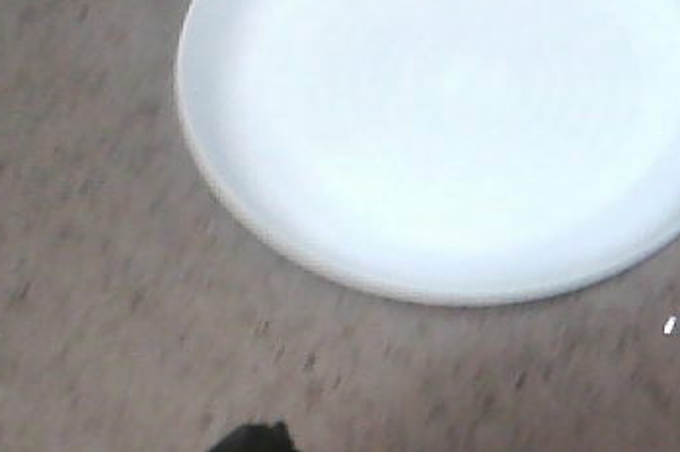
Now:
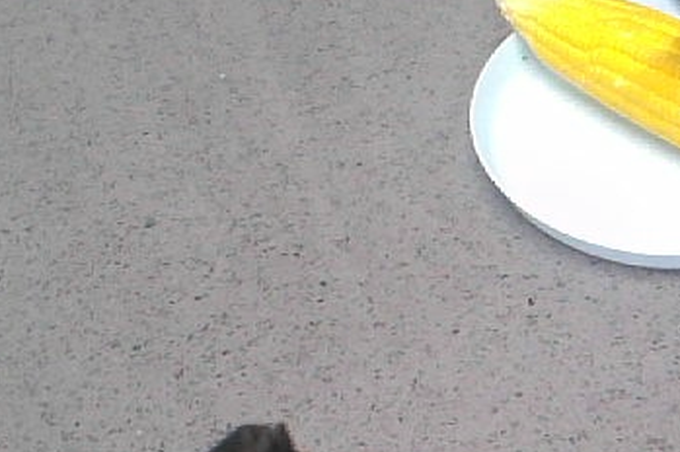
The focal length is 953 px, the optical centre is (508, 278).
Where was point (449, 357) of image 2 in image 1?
out of view
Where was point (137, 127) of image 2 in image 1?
out of view
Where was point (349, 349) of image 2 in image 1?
out of view
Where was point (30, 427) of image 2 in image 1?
out of view
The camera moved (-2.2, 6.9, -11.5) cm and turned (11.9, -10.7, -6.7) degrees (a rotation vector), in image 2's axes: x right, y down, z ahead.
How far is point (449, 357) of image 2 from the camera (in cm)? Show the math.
Match in image 1: out of view, so can't triangulate
Depth ≈ 37.0 cm
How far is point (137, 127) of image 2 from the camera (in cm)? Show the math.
Match in image 1: out of view, so can't triangulate
Depth ≈ 47.4 cm
